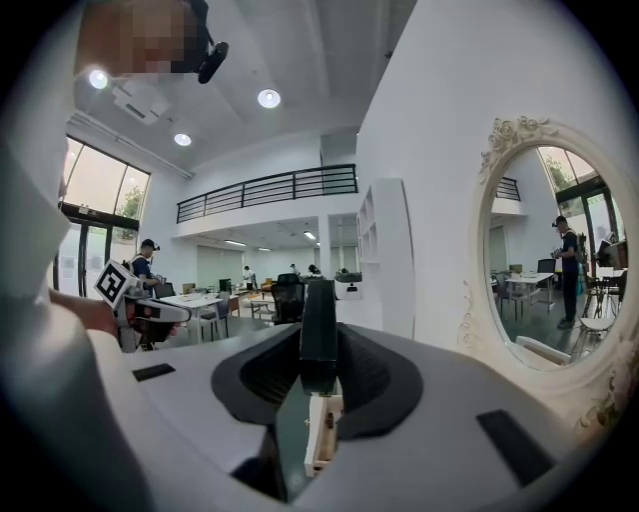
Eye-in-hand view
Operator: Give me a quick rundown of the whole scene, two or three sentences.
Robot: Wide fisheye view from a gripper inside a bright, high-ceilinged white room with an upper level behind a black railing. Tables and chairs fill the back, and someone in a dark top and cap stands on the left near the big windows. On the right there's an oval mirror in a decorative cream frame, reflecting a person and part of the room.
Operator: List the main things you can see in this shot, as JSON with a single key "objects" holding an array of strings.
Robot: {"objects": ["gripper jaws", "oval mirror with ornate cream frame", "black-and-white square marker", "person in dark top and cap", "tables", "chairs", "black railing", "ceiling lights", "white shelving unit", "large windows"]}
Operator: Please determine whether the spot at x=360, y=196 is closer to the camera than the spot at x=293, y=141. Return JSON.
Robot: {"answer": true}
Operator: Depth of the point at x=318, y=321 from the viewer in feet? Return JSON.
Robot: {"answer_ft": 0.3}
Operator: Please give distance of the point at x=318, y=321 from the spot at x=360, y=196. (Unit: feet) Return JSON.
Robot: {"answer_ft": 11.4}
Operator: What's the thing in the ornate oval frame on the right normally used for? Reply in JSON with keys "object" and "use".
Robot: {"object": "mirror", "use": "looking at your own reflection"}
